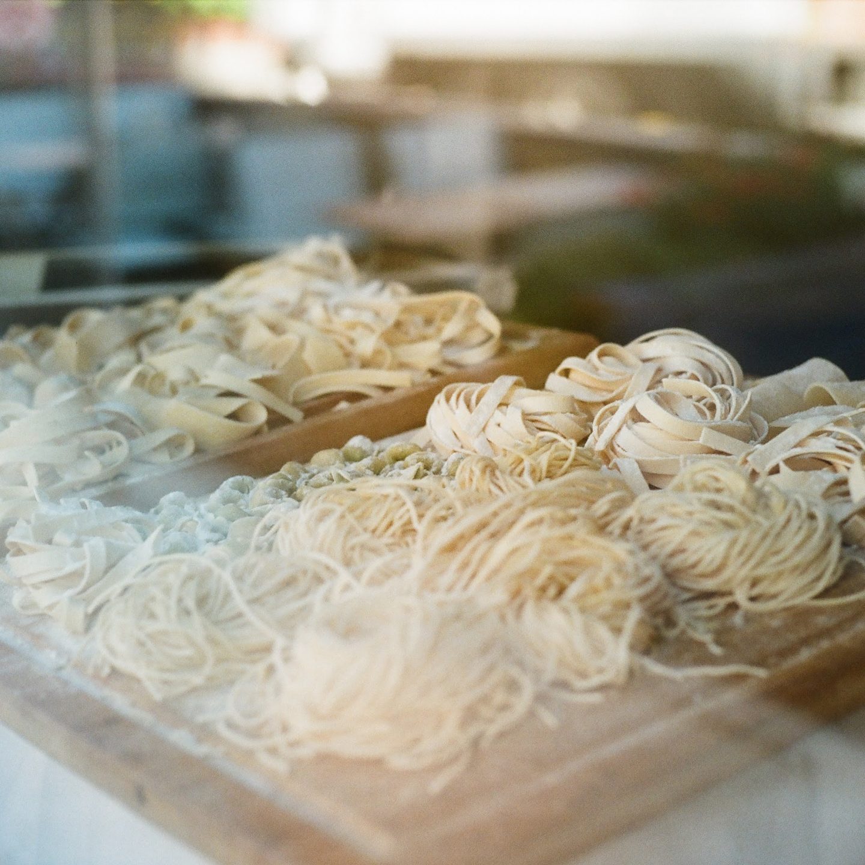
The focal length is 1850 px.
Q: How far is the curled pasta ribbon at 736,540 located from the tagliatelle ribbon at 643,367? Use a full sentence.
A: The vector from the curled pasta ribbon at 736,540 to the tagliatelle ribbon at 643,367 has a length of 6.8 in.
Q: Compare the depth of the curled pasta ribbon at 736,540 and the spot at 23,440; which is closer to the camera? Use a full sentence.
A: The nearer to the camera, of the curled pasta ribbon at 736,540 and the spot at 23,440, is the curled pasta ribbon at 736,540.
Q: Camera-to-spot at 744,691 range? Use a full sentence.
A: From the lens, the spot at 744,691 is about 28.1 in away.
